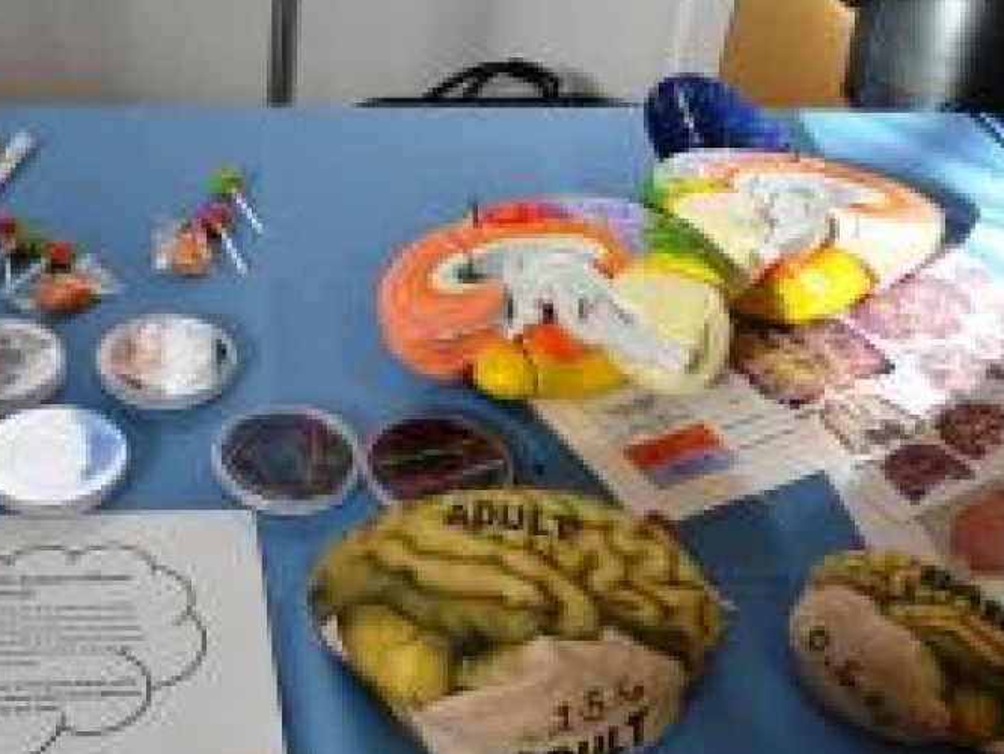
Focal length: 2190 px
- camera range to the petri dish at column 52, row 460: 1.2 meters
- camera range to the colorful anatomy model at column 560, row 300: 1.3 meters
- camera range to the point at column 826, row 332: 1.4 meters
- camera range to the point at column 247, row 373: 1.3 meters
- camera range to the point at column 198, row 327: 1.3 meters
